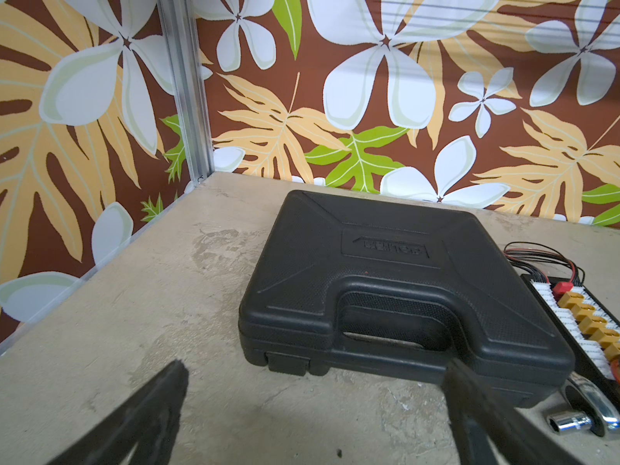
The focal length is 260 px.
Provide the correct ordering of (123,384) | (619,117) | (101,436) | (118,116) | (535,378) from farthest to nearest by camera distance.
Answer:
(619,117), (118,116), (123,384), (535,378), (101,436)

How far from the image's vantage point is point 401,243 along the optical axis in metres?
0.242

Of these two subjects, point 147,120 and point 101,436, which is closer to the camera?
point 101,436

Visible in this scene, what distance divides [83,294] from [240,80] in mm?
362

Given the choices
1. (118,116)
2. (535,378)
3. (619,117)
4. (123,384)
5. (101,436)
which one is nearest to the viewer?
(101,436)

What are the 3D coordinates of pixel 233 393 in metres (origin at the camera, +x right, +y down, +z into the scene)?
(-0.057, 0.112, 0.197)

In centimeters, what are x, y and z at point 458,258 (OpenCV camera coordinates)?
(13.3, 2.2, 22.9)

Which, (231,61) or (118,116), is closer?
(118,116)

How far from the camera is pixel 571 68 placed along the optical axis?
1.190 feet

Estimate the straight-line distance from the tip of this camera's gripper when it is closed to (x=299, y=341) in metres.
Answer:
0.088

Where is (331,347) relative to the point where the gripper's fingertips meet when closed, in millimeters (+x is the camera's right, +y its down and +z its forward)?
(12, 25, 85)

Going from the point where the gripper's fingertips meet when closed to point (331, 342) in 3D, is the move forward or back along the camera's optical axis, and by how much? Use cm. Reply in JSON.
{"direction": "forward", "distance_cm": 8.2}

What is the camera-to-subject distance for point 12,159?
0.243 metres

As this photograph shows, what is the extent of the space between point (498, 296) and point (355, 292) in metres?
0.110

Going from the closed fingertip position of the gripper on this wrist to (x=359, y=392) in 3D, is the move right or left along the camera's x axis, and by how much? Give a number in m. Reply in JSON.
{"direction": "right", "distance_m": 0.035}

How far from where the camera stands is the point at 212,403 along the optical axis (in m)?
0.191

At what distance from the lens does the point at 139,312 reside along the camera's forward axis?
24.7cm

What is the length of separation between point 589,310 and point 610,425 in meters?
0.115

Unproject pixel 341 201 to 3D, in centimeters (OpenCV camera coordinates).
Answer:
(3.7, -3.3, 29.7)

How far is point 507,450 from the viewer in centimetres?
6.4

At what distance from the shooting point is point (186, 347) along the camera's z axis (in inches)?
8.80

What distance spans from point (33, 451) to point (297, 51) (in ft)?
1.585

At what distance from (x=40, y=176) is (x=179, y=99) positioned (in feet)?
0.788

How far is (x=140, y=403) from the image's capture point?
0.244 feet

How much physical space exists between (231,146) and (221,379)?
405 mm

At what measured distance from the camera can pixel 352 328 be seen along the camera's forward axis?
221 millimetres

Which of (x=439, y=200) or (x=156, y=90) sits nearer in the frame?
(x=156, y=90)
